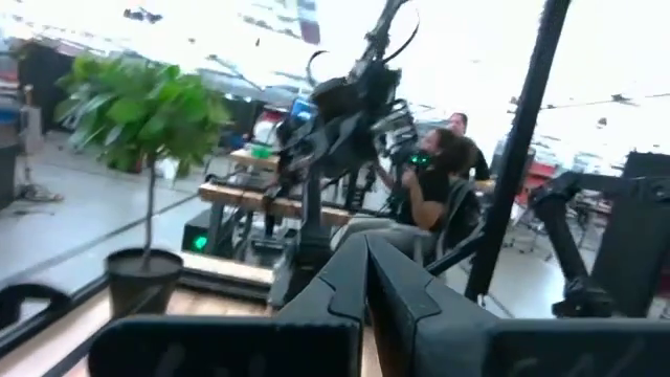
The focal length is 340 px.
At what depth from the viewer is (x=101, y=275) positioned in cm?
65.4

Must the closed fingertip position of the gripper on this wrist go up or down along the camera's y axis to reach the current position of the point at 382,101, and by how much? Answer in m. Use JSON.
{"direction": "up", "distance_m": 0.148}

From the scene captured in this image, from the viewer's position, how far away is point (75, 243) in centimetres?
266.8

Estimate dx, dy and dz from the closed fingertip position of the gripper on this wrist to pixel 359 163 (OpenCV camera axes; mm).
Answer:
(18, -54, 326)

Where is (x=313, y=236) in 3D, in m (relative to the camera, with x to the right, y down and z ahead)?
(-0.049, 0.092, 0.693)

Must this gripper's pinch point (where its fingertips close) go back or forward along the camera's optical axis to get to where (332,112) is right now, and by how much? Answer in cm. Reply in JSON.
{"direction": "forward", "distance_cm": 34.5}

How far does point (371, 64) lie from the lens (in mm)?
482

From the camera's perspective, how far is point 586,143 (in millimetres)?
4212

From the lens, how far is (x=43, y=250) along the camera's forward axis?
245.4 centimetres

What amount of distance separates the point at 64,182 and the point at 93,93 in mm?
4632

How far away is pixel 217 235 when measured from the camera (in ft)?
6.404

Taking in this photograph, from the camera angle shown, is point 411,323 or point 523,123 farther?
point 523,123

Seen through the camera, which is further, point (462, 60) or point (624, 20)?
point (462, 60)

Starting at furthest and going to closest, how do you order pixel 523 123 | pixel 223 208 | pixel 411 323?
1. pixel 223 208
2. pixel 523 123
3. pixel 411 323

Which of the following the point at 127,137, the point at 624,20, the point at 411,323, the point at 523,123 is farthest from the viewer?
the point at 624,20

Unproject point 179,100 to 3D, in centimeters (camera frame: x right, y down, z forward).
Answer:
(-21.5, -12.4, 45.8)

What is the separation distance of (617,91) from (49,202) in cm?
621.8

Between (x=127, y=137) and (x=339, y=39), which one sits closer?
(x=127, y=137)

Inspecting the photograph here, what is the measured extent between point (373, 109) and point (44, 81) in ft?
18.934

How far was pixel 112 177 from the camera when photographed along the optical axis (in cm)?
470.2

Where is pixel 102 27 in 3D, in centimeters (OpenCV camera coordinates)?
(-328.9, -228.2, 468.3)

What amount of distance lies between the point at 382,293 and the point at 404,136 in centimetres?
36.4

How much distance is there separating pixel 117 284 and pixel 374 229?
1.424 m

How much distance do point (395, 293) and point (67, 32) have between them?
615.7cm

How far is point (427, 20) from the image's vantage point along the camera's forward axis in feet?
13.786

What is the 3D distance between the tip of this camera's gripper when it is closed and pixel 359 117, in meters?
0.328

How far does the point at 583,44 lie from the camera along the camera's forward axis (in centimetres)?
354.2
